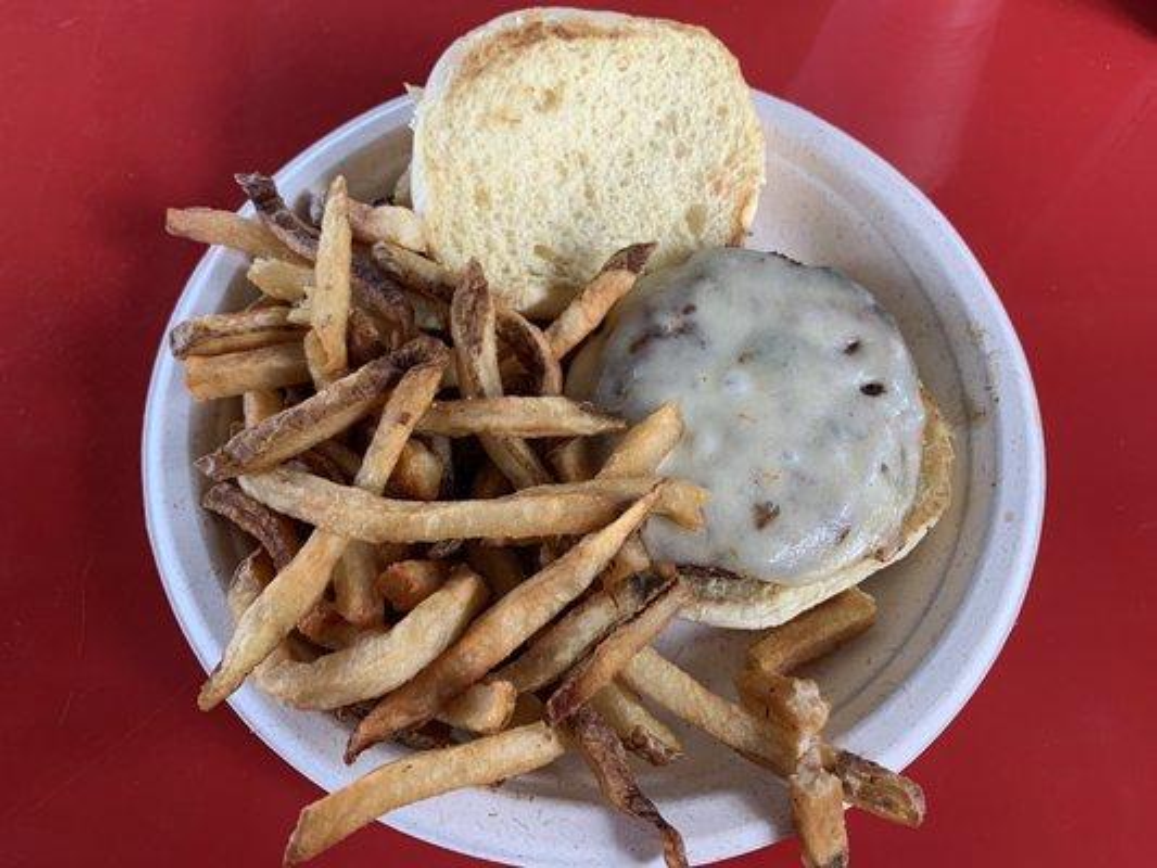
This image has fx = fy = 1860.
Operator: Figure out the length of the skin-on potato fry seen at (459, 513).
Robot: 0.116m
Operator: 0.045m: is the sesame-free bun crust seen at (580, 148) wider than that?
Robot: yes
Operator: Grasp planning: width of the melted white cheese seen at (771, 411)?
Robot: 0.099m
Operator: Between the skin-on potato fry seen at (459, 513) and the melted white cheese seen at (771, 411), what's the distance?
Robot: 0.104m
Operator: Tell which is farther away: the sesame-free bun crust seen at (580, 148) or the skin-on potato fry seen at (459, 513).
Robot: the sesame-free bun crust
